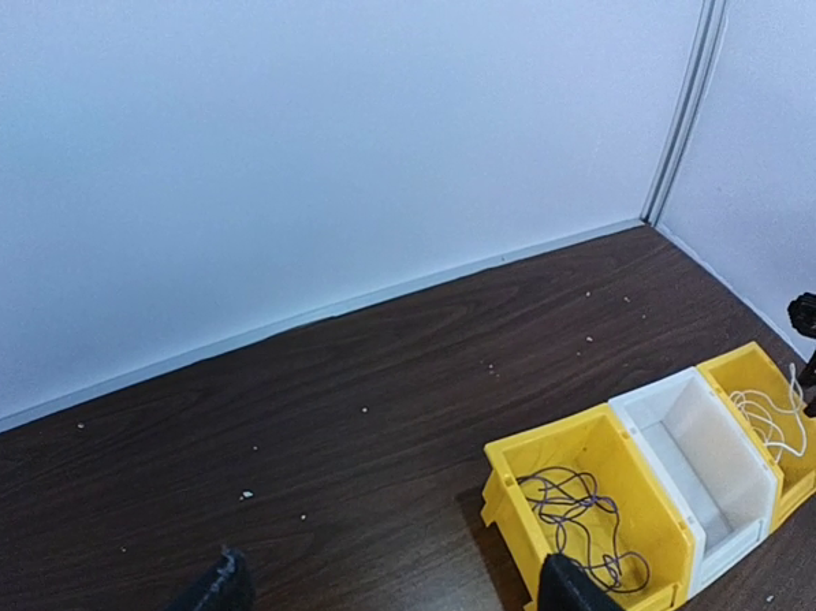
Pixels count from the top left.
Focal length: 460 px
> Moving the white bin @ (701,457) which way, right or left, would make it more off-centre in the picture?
right
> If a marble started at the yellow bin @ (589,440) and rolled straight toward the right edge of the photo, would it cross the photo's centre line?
no
